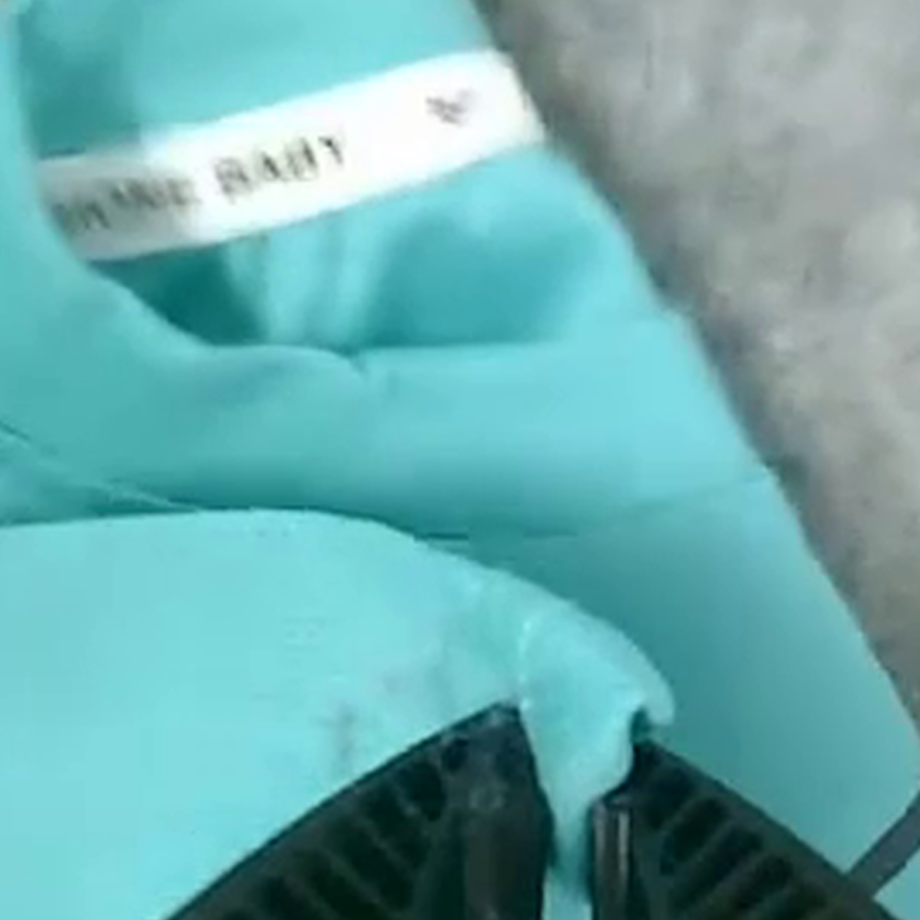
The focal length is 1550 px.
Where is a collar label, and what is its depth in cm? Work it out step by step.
Location: (275, 152)
Endpoints: (59, 221), (529, 97)
Size in pixels = √((529 - 59)² + (221 - 97)²) = 486 px
Real size ≈ 5.2 cm
Distance = focal length × real size / size in pixels = 1550 × 5.2 / 486 = 16.6 cm
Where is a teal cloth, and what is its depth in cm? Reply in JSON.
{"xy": [159, 678], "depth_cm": 15.4}
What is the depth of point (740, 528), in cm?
16.0
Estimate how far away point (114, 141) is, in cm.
15.4
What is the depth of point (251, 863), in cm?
10.9
